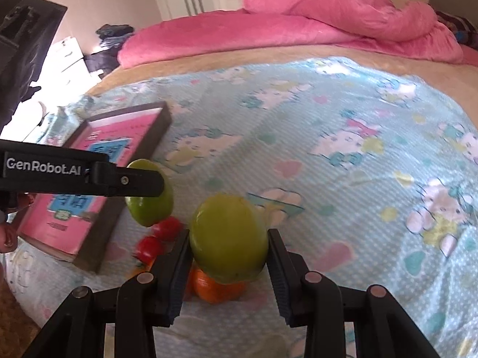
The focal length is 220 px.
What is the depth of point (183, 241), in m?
0.106
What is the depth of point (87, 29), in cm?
149.7
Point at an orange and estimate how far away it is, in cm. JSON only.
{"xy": [211, 291], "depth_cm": 15.6}
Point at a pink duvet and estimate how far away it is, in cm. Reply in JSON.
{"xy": [316, 5], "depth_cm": 51.0}
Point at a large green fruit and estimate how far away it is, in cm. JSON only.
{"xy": [229, 242], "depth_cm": 10.3}
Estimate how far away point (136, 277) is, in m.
0.075
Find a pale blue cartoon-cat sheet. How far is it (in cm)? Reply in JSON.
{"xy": [374, 176], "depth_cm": 21.6}
